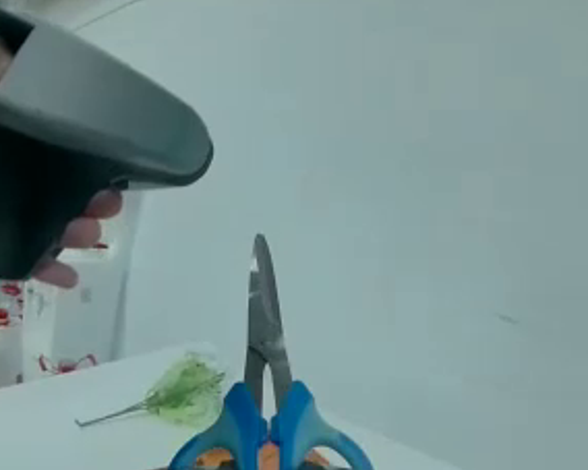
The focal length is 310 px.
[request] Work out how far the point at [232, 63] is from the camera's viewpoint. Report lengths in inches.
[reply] 41.4 in
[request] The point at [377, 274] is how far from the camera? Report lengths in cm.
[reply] 76.5 cm
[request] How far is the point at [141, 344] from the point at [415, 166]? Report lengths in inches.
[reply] 42.2 in
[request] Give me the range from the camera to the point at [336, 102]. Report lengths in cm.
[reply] 88.3 cm
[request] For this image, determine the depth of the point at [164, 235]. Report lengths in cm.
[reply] 105.6 cm
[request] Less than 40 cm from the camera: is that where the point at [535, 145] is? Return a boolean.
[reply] false
